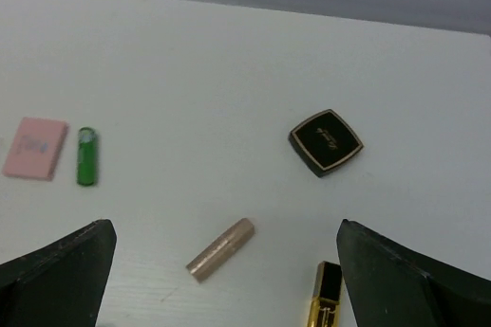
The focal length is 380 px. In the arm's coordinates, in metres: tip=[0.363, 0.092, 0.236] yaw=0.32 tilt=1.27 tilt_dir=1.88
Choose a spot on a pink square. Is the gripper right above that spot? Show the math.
Pink square: pixel (35, 148)
Where the gripper would land: (223, 294)
Gap right in the image ≈ -0.214 m
Gap up in the image ≈ 0.157 m
Image right, in the arm's axes = (cos(yaw), sin(yaw)) = (cos(0.32), sin(0.32)) = (0.949, 0.315)
Image up, in the arm's axes = (-sin(yaw), cos(yaw)) = (-0.315, 0.949)
Move = gap right × image right + gap up × image up = -0.214 × (0.949, 0.315) + 0.157 × (-0.315, 0.949) = (-0.253, 0.082) m
Goal = tip + move = (0.363, 0.092) + (-0.253, 0.082) = (0.110, 0.174) m
Distance to move = √((-0.253)² + 0.082²) = 0.266 m
Lined up (within 0.02 m)? 0.266 ≥ 0.02, so no
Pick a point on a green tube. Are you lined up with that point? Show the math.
Green tube: pixel (86, 138)
Where the gripper would land: (223, 294)
Gap right in the image ≈ -0.155 m
Gap up in the image ≈ 0.166 m
Image right, in the arm's axes = (cos(yaw), sin(yaw)) = (cos(0.32), sin(0.32)) = (0.949, 0.315)
Image up, in the arm's axes = (-sin(yaw), cos(yaw)) = (-0.315, 0.949)
Move = gap right × image right + gap up × image up = -0.155 × (0.949, 0.315) + 0.166 × (-0.315, 0.949) = (-0.199, 0.109) m
Goal = tip + move = (0.363, 0.092) + (-0.199, 0.109) = (0.164, 0.201) m
Distance to move = √((-0.199)² + 0.109²) = 0.227 m
Lined up (within 0.02 m)? 0.227 ≥ 0.02, so no
